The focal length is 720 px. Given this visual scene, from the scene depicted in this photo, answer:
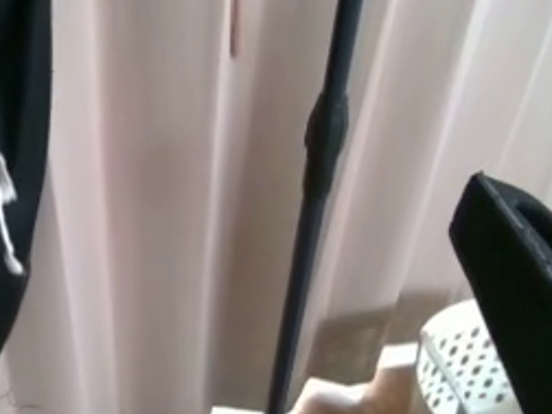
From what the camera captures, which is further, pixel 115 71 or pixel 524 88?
pixel 524 88

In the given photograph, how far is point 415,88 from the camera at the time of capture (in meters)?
1.10

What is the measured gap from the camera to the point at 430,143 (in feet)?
3.87

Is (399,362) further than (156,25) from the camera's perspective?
Yes

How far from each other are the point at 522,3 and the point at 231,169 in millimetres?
481

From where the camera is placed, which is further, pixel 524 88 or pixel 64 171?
pixel 524 88

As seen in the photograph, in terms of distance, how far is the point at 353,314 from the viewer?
54.61 inches

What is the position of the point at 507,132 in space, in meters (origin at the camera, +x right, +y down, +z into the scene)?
(0.372, -0.123, 1.299)

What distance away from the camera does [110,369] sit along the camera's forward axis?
1106 millimetres

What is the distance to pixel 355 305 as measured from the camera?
1370mm

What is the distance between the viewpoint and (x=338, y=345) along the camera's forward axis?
143.5 cm

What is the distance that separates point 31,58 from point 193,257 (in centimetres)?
50.7

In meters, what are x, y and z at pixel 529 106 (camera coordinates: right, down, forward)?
(0.405, -0.165, 1.297)

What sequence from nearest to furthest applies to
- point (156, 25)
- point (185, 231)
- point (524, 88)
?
point (156, 25), point (185, 231), point (524, 88)

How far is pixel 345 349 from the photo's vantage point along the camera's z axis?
1.44 meters

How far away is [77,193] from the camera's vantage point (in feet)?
2.75

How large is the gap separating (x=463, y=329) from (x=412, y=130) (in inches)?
14.83

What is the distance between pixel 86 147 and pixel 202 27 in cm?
19.1

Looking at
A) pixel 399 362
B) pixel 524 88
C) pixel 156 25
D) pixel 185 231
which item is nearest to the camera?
pixel 156 25

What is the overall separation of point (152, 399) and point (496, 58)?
0.76 m

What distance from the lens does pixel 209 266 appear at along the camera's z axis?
40.64 inches

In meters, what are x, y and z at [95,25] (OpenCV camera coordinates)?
(-0.196, -0.196, 0.760)

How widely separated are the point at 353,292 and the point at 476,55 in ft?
1.50
